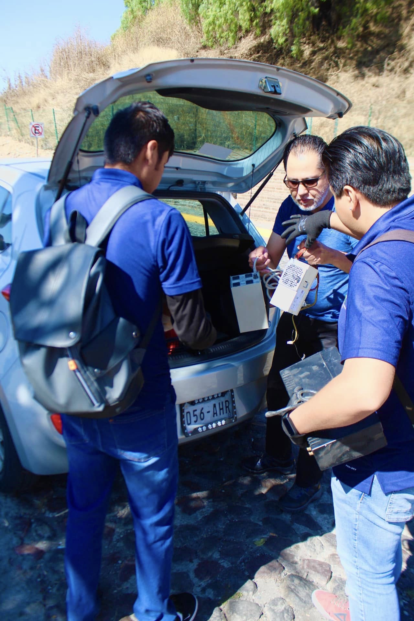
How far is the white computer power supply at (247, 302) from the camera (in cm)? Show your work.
Edge pixels: (244, 274), (254, 331)
True size ≈ 33.6 cm
Size in pixels = √((254 - 244)² + (331 - 274)²) = 58 px
Focal length ≈ 430 px
Depth = focal length × true size / size in pixels = 430 × 33.6 / 58 = 249.1 cm
